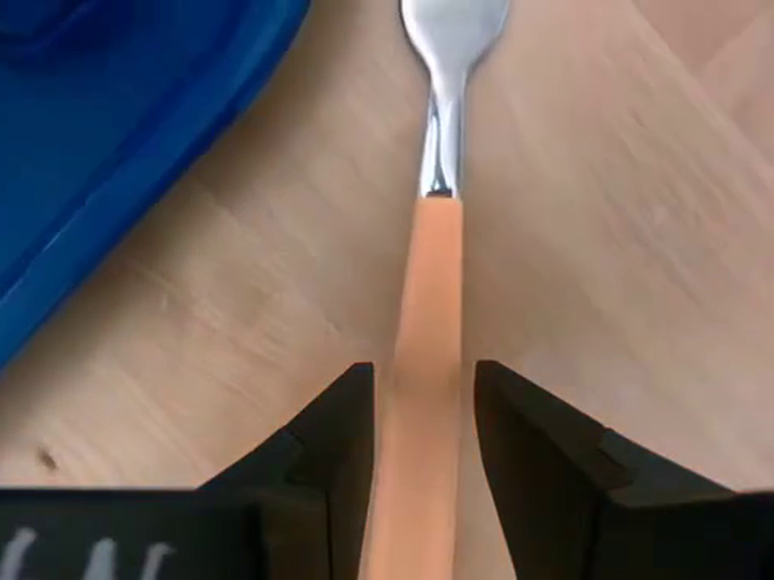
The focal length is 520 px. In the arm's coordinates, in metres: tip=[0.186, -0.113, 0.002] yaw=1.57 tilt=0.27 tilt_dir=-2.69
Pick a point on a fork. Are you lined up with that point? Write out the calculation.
Fork: pixel (429, 323)
Where the gripper would land: (422, 378)
Offset right in the picture ≈ 0.002 m
Offset up in the picture ≈ 0.012 m
Picture right, in the arm's axes = (cos(yaw), sin(yaw)) = (cos(1.57), sin(1.57)) = (0.001, 1.000)
Picture up, in the arm's axes = (-sin(yaw), cos(yaw)) = (-1.000, 0.001)
Move = offset right × picture right + offset up × picture up = 0.002 × (0.001, 1.000) + 0.012 × (-1.000, 0.001) = (-0.012, 0.002) m
Target = tip + move = (0.186, -0.113) + (-0.012, 0.002) = (0.174, -0.111) m
Length of the move = √((-0.012)² + 0.002²) = 0.012 m
Lined up (within 0.02 m)? 0.012 < 0.02, so yes
